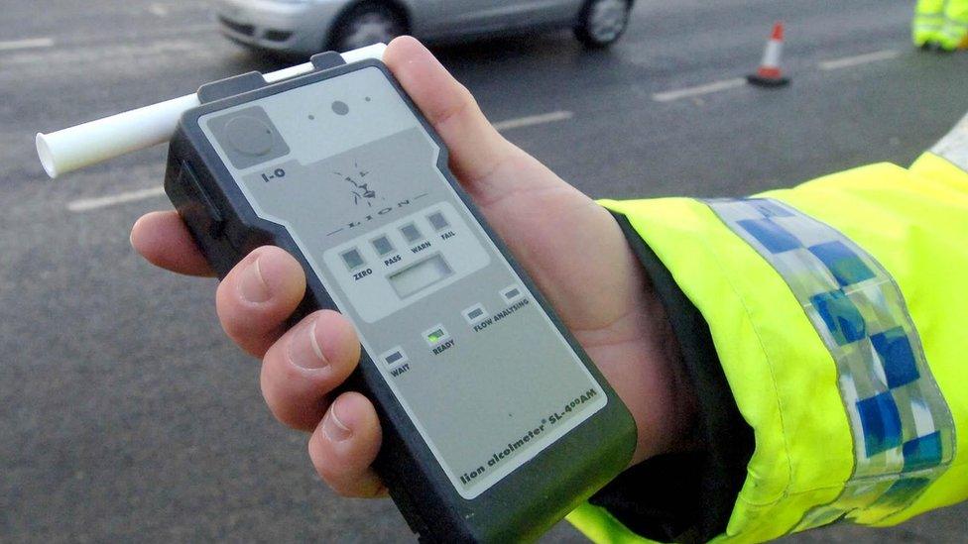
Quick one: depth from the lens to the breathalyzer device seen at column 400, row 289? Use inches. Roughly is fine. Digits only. 15
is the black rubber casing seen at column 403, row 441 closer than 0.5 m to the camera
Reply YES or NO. YES
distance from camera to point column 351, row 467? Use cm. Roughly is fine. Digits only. 35
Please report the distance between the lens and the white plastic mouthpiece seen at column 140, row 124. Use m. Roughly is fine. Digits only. 0.36
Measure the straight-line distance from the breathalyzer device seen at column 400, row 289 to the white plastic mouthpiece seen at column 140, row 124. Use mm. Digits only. 86
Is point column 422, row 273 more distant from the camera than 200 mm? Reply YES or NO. YES
